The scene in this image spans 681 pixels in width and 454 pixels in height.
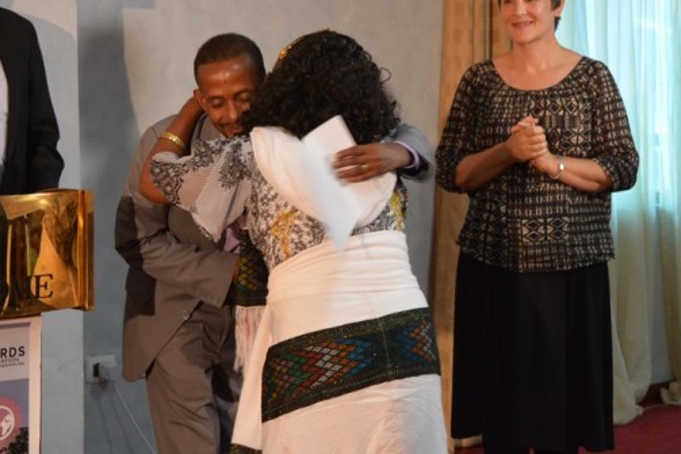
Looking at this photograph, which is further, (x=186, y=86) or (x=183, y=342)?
(x=186, y=86)

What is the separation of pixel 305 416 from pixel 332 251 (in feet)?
1.03

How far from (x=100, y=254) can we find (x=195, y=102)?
1.40 metres

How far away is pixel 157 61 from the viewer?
13.0 feet

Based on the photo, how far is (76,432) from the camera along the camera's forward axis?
3.53 meters

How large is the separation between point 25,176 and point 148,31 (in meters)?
1.04

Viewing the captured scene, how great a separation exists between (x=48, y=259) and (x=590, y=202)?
1619mm

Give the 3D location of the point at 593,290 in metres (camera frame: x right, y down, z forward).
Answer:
(0.69, 0.17, 3.25)

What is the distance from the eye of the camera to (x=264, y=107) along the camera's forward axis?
7.59 feet

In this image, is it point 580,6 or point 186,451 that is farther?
point 580,6

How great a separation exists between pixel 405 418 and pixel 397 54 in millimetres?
2531

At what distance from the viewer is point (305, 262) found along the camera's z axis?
7.47 feet

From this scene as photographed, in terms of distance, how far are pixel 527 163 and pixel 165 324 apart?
1076 mm

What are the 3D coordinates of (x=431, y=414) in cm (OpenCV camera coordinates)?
(18, 36, 231)

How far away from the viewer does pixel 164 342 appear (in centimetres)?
280

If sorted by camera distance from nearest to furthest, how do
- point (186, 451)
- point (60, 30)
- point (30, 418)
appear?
point (30, 418), point (186, 451), point (60, 30)

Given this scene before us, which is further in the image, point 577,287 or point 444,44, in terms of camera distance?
point 444,44

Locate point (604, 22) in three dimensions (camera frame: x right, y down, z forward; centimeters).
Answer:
(110, -85, 499)

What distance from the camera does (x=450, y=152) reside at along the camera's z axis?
3.40 meters

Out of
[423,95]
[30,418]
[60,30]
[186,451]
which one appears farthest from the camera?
[423,95]

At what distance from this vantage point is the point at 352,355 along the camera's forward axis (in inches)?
88.1

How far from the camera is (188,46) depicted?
13.2 ft

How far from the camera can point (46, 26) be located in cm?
339
